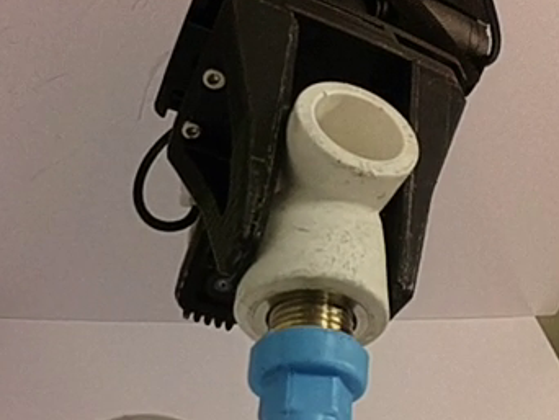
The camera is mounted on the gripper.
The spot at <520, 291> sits 878 millimetres from the camera.
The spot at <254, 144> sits 137 millimetres from the camera.
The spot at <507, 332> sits 896 millimetres from the camera.
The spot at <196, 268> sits 232 millimetres from the camera.
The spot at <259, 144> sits 138 millimetres from the camera.
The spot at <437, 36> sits 256 millimetres from the camera.
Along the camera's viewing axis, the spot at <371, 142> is 149 millimetres out.
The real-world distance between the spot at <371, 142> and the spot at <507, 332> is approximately 861 millimetres.
